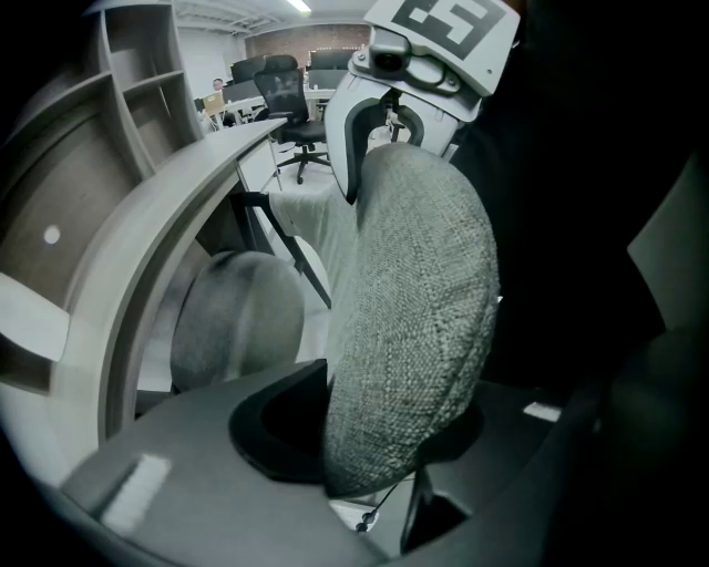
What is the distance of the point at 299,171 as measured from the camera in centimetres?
137.5

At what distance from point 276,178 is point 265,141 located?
15.6 centimetres

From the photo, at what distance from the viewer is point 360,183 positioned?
5.58 inches

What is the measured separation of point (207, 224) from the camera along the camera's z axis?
48.3cm

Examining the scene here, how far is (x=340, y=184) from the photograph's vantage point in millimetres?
143

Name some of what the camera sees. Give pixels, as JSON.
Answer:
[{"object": "backrest", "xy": [410, 322]}]

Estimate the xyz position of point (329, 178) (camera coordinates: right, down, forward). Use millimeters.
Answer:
(-246, -1021, 1494)

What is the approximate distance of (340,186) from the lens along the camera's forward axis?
0.474 feet

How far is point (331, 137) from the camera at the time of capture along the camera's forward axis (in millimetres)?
116

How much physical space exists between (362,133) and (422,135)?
5.2 centimetres

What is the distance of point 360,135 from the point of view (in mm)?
119

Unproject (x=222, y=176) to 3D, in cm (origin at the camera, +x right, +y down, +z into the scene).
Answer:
(-30.3, -24.1, 28.5)

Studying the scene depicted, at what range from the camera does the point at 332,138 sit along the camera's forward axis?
117 mm
